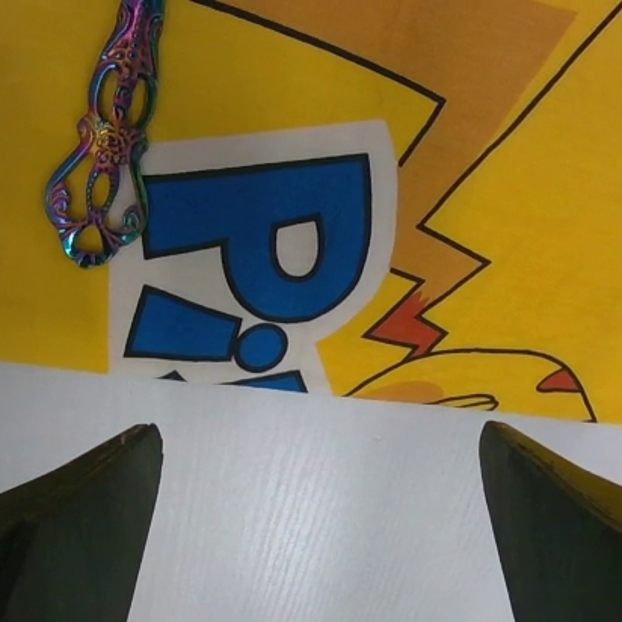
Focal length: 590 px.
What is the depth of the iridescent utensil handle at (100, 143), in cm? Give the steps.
True size ≈ 5.6 cm
Opposite edges: (91, 265), (109, 40)
Size in pixels = √((109 − 91)² + (265 − 40)²) = 226 px
Depth = focal length × true size ÷ size in pixels = 590 × 5.6 ÷ 226 = 14.6 cm
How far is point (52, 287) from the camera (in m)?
0.162
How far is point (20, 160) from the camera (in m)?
0.143
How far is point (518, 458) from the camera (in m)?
0.119
